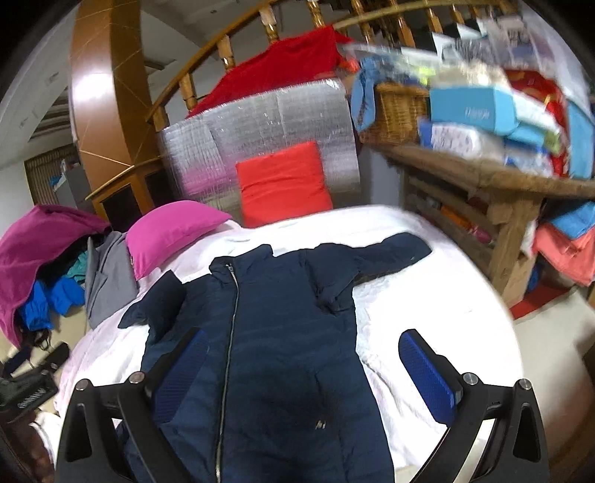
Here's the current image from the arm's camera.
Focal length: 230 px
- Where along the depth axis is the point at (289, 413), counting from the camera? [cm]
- 26.9 centimetres.
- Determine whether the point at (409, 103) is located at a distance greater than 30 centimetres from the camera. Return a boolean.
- True
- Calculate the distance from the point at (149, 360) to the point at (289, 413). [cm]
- Roughly 33.9 centimetres.
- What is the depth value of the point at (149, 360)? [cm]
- Approximately 38.8 centimetres.
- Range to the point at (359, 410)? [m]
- I'd estimate 0.255 metres.
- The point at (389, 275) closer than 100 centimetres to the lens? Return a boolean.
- True
